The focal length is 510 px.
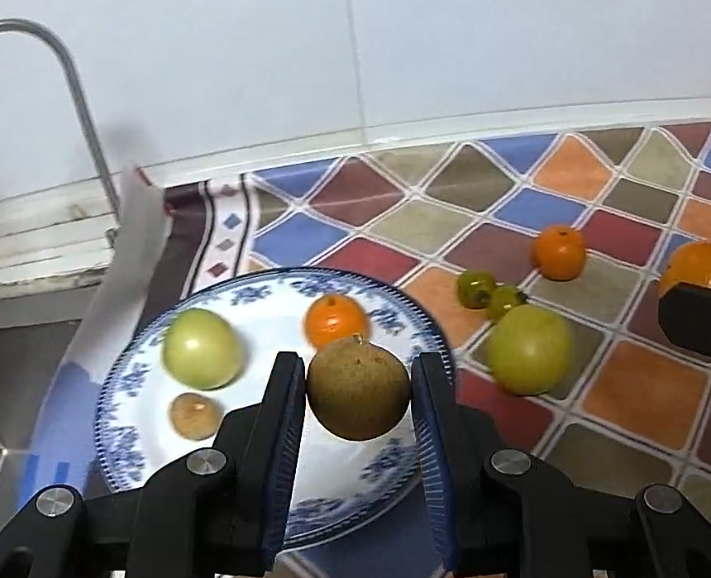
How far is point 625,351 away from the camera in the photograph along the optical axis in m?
0.293

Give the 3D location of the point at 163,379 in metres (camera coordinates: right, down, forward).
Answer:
(-0.124, 0.061, 0.311)

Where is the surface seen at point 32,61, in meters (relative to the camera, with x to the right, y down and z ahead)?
(-0.313, -0.210, 0.381)

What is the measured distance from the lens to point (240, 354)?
1.008 ft

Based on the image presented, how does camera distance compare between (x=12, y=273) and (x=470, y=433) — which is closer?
(x=470, y=433)

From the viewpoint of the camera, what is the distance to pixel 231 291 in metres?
0.372

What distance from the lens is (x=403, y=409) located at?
0.400 feet

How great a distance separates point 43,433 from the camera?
289 millimetres

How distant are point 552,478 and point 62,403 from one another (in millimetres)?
327

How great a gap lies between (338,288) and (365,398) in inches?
9.73

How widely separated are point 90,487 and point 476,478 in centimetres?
27.5

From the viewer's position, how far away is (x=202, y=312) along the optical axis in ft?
0.976

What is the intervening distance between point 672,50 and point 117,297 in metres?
0.607

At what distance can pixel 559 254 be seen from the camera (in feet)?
1.119

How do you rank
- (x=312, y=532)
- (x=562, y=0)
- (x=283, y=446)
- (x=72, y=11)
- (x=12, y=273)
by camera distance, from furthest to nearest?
1. (x=12, y=273)
2. (x=562, y=0)
3. (x=72, y=11)
4. (x=312, y=532)
5. (x=283, y=446)

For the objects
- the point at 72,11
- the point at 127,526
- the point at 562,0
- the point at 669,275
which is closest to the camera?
the point at 127,526

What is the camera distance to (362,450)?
260 mm

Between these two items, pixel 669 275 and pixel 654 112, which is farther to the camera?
pixel 654 112

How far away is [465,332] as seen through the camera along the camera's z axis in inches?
12.94

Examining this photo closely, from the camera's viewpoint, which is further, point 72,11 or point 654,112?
point 654,112

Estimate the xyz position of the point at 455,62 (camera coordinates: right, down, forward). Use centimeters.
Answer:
(9.5, -21.2, 43.8)

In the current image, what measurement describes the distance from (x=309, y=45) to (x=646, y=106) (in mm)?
376

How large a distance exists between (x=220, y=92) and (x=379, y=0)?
0.550 feet
